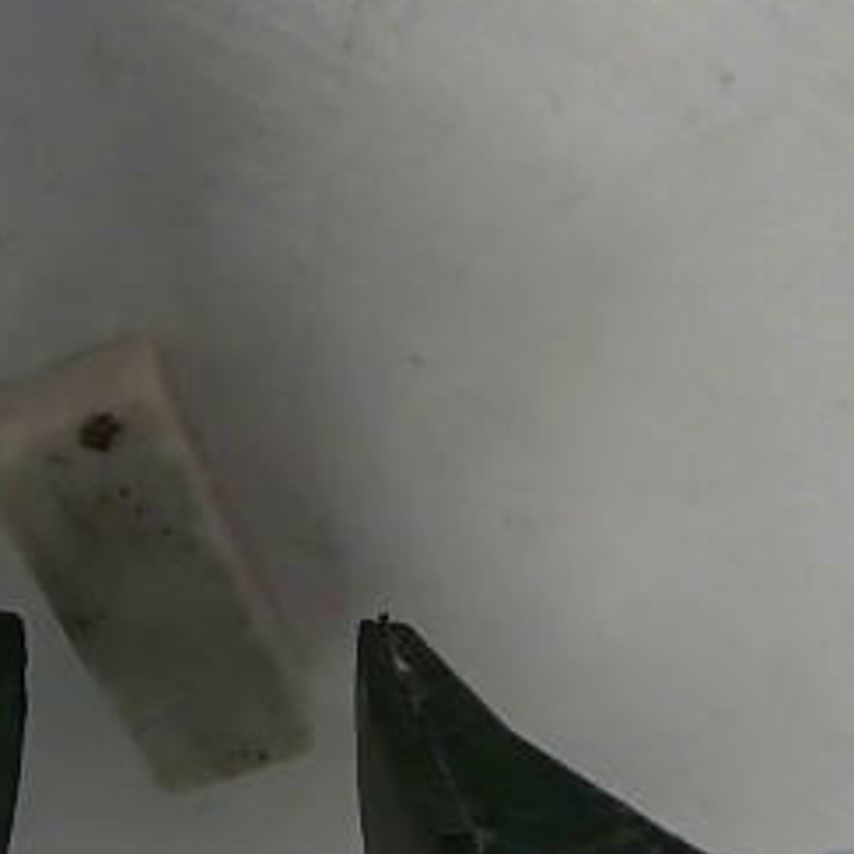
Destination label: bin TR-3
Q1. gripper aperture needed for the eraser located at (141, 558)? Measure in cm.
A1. 2.1

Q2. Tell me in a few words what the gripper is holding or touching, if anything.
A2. Nothing is being held

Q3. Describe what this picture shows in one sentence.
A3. A worn, pale rectangular block with dark specks and a reddish-brown spot lies on a plain light grey surface, with two dark gripper fingers at the bottom of the view.

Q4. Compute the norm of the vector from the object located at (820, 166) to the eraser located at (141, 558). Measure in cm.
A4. 7.9

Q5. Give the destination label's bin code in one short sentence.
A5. The bin code is TR-3.

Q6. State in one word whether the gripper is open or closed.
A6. Open

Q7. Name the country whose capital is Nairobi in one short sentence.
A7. Nairobi is the capital of Kenya.

